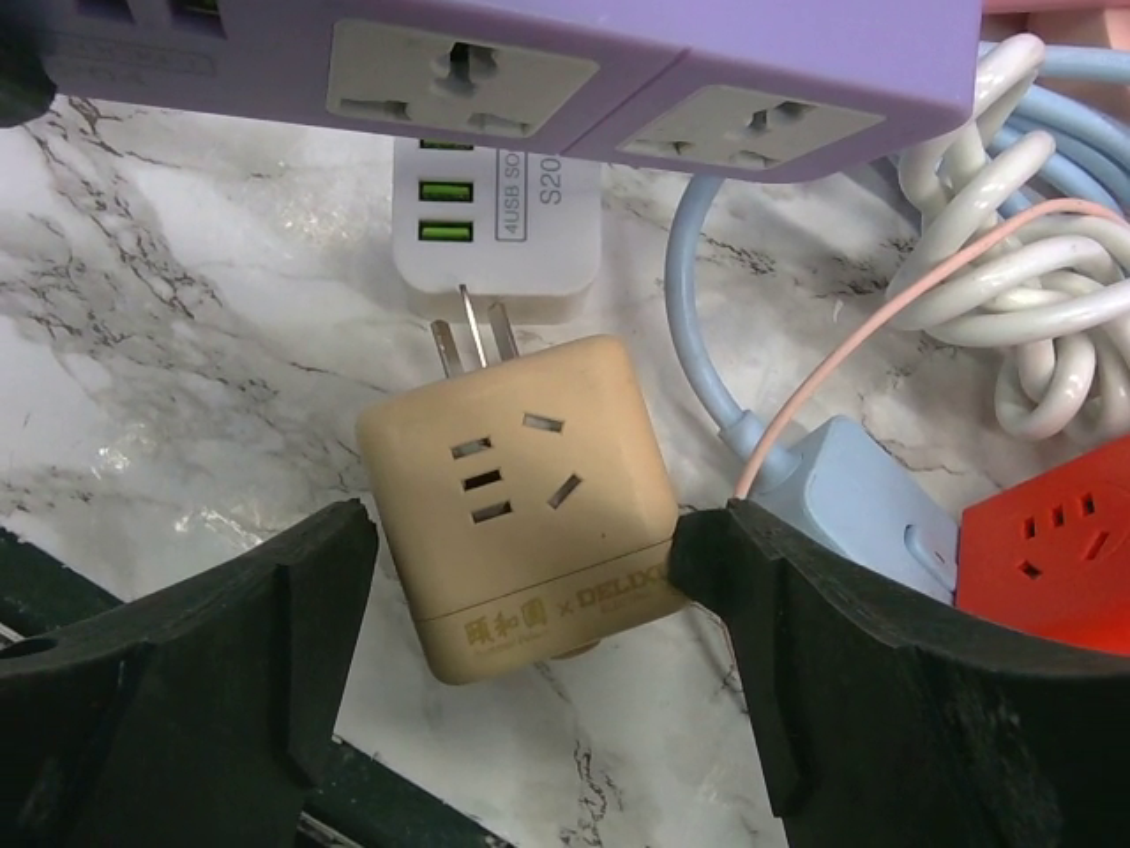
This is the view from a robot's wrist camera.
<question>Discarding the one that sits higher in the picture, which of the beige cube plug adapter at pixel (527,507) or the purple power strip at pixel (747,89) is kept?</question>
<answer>the beige cube plug adapter</answer>
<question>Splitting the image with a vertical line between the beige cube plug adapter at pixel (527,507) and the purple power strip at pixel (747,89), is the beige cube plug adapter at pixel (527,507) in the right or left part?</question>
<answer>left</answer>
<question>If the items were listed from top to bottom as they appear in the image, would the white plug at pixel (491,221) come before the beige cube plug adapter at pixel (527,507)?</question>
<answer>yes</answer>
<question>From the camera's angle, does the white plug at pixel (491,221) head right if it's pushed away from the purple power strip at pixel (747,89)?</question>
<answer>no</answer>
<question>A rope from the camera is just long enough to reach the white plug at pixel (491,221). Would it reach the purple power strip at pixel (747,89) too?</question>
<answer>yes</answer>
